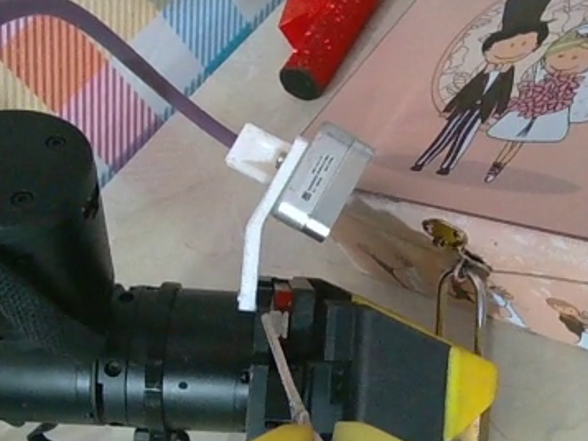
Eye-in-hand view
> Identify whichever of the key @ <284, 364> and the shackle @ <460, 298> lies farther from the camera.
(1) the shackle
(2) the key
1
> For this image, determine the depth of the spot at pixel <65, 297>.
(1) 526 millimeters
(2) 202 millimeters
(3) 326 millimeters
2
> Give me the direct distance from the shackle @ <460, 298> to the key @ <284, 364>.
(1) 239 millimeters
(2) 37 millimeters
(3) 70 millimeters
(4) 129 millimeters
4
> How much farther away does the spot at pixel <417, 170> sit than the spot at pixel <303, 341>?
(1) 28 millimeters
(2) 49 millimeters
2
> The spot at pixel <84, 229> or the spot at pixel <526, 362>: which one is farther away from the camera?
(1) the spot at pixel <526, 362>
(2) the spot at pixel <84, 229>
1
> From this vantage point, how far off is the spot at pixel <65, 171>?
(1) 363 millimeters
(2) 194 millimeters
2
